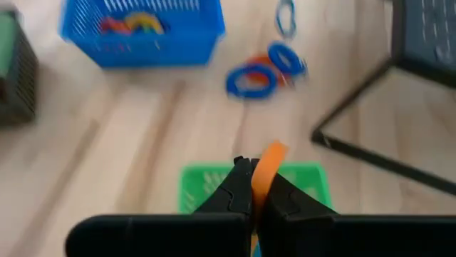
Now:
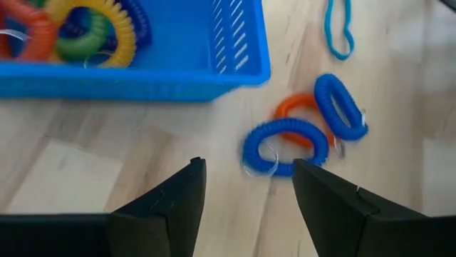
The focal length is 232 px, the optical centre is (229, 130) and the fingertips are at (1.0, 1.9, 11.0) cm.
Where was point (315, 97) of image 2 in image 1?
[269, 54]
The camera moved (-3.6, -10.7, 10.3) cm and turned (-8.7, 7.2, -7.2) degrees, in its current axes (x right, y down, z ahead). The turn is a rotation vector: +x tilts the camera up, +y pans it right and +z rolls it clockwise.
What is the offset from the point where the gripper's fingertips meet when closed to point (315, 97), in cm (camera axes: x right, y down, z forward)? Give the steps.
In image 1: (269, 54)
Lens distortion: small
Corrected for the turn = (269, 54) rotated by (8.7, -7.2, 7.2) degrees = (253, 19)
Shift in y = 19 - 97 = -78 px
Pixels from centre = 19 - 130 = -111 px
Depth = (focal length * move down - pixels from centre * move ahead) / shift = (232 * (-10.7) - (-111) * 10.3) / (-78) = (-2482.4 - (-1143.3)) / (-78) = -1339.1 / (-78) = 17.2 cm
Right of the camera = (x - centre x) * depth / focal length = (315 - 229) * 17.2 / 232 = 6.4 cm
Down from the camera = (y - centre y) * depth / focal length = (97 - 130) * 17.2 / 232 = -2.4 cm
From the fingertips = (right, down, depth) - fingertips = (6.4, -2.4, 17.2) - (1.0, 1.9, 11.0) = (5.4, -4.3, 6.2) cm
Would closing now pinch that exact spot? no
